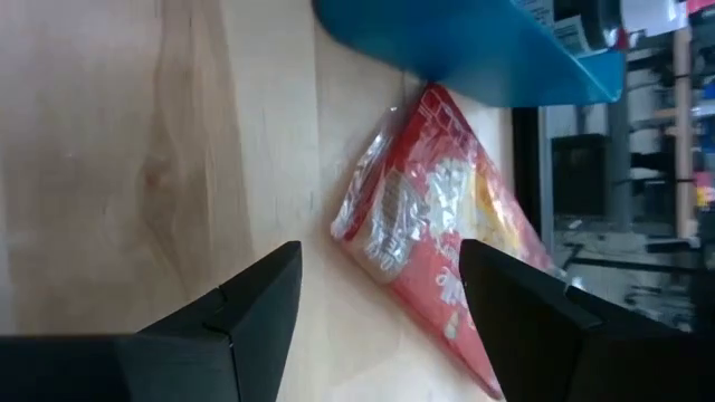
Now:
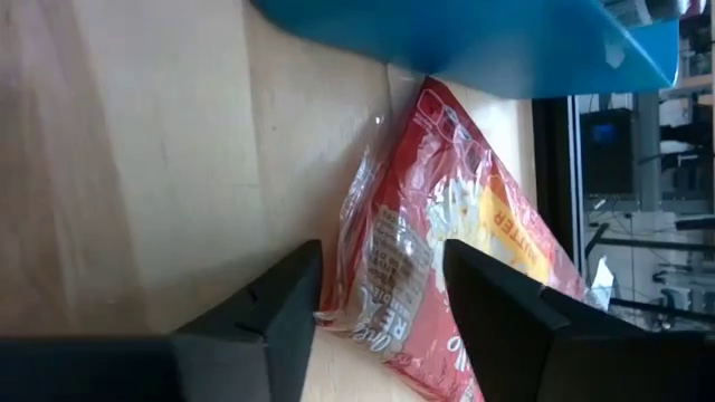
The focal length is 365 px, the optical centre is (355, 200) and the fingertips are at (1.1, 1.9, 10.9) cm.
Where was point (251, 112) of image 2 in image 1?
[316, 97]
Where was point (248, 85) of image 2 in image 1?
[314, 78]
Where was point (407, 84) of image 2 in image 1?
[416, 86]
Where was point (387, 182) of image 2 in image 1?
[396, 151]
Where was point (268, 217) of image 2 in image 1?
[323, 171]
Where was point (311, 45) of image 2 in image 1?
[355, 53]
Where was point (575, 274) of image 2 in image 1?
[543, 250]
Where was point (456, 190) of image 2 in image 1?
[449, 166]
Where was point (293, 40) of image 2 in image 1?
[343, 49]
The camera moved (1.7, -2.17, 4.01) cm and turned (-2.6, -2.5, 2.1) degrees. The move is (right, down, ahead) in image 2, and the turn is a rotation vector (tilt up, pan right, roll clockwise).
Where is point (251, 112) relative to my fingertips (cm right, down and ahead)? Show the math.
In image 1: (316, 97)
Lens distortion: small
Corrected for the turn = (316, 97) rotated by (2.6, 2.5, -2.1) degrees = (328, 81)
Disparity in x = 328 - 251 = 77 px
Pixels from centre = 328 - 355 = -27 px
Depth = (focal length * move right - pixels from centre * move ahead) / disparity = (365 * 1.7 - (-27) * 4.01) / 77 = (620.5 - (-108.27)) / 77 = 728.77 / 77 = 9.5 cm
Right of the camera = (x - centre x) * depth / focal length = (251 - 355) * 9.5 / 365 = -2.7 cm
Down from the camera = (y - centre y) * depth / focal length = (112 - 200) * 9.5 / 365 = -2.3 cm
Offset = (right, down, depth) - fingertips = (-2.7, -2.3, 9.5) - (1.1, 1.9, 10.9) = (-3.8, -4.2, -1.4) cm
If I closed now, would that point be between the fingertips? no
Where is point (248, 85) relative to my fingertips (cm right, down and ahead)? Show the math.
In image 1: (314, 78)
Lens distortion: small
Corrected for the turn = (314, 78) rotated by (2.6, 2.5, -2.1) degrees = (325, 61)
Disparity in x = 325 - 248 = 77 px
Pixels from centre = 325 - 355 = -30 px
Depth = (focal length * move right - pixels from centre * move ahead) / disparity = (365 * 1.7 - (-30) * 4.01) / 77 = (620.5 - (-120.3)) / 77 = 740.8 / 77 = 9.6 cm
Right of the camera = (x - centre x) * depth / focal length = (248 - 355) * 9.6 / 365 = -2.8 cm
Down from the camera = (y - centre y) * depth / focal length = (85 - 200) * 9.6 / 365 = -3.0 cm
Offset = (right, down, depth) - fingertips = (-2.8, -3.0, 9.6) - (1.1, 1.9, 10.9) = (-3.9, -4.9, -1.3) cm
If I closed now, would that point be between the fingertips? no
